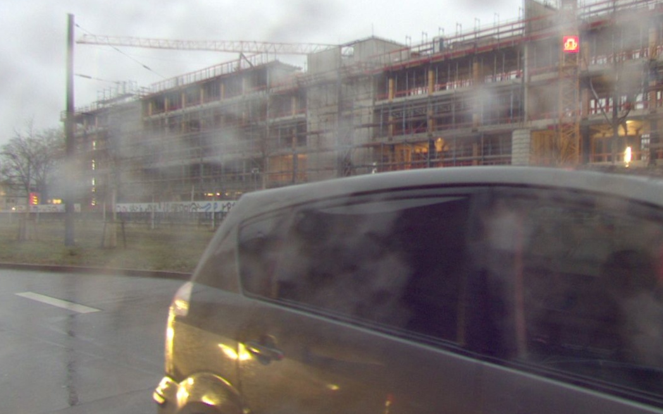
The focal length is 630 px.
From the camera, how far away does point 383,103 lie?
6448 cm

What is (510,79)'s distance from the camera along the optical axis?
55.3 meters

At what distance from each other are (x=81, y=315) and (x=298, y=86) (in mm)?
65459

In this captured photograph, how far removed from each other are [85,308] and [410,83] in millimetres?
61512

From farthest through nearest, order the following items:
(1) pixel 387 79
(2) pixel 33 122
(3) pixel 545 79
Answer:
(1) pixel 387 79 > (3) pixel 545 79 > (2) pixel 33 122

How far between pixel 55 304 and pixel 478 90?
49.6 m

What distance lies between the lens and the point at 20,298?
11438mm

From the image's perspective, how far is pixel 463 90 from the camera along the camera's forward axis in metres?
56.6

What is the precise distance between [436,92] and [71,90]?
37225mm

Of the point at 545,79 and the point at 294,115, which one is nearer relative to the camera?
the point at 545,79

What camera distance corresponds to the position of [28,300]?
11.0 m

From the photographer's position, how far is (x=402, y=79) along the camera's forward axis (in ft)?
216

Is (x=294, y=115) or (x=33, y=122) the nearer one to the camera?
(x=33, y=122)

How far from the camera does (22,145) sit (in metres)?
32.9

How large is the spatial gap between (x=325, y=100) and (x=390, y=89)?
10.3 meters

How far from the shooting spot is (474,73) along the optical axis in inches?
2186

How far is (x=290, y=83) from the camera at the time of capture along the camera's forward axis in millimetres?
77153

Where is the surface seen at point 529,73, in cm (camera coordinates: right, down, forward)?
(1667, -1099, 5124)

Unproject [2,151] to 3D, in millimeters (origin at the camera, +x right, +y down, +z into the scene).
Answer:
(-15117, -2532, 31958)

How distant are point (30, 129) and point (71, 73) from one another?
17.3 feet

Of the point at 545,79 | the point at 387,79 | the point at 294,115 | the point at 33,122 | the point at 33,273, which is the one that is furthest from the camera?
the point at 294,115

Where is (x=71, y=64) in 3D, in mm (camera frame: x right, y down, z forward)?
(-11025, -6014, 29043)

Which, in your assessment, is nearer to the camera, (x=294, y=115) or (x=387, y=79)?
(x=387, y=79)
